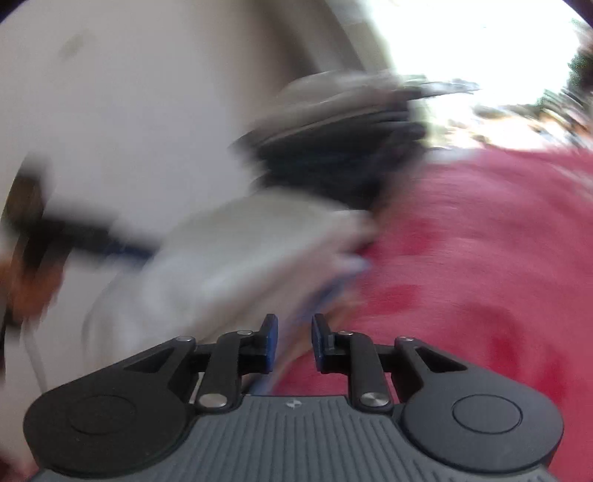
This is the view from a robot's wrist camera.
Query: Along the viewing direction, how far away is the spot at x=259, y=32? (in centimetres) Answer in JSON.
Result: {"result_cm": 114.0}
Query: Is the spot at x=211, y=376 more distant from the camera than 20cm? Answer in JSON.
Result: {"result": false}
Query: If you measured straight from the spot at x=508, y=398 to the spot at x=259, y=32 with a ruler, what would you get? (in centimetres) Answer in JSON.
Result: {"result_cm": 168.4}
Query: Which one's nearer, the spot at x=179, y=218 or the spot at x=460, y=333? Answer in JSON.
Result: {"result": "spot at x=460, y=333"}
Query: If you stretched a string from the spot at x=179, y=218 straight to the spot at x=460, y=333, how long would it be? (in centimetres) Answer in JSON.
Result: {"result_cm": 108.3}
